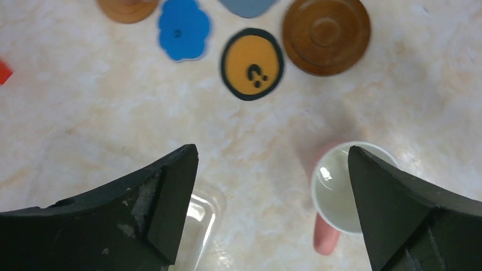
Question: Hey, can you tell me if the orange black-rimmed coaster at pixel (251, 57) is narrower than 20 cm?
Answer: Yes

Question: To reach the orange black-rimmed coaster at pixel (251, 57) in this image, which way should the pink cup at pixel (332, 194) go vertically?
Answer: Up

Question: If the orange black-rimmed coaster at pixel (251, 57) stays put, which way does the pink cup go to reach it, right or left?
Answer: Left

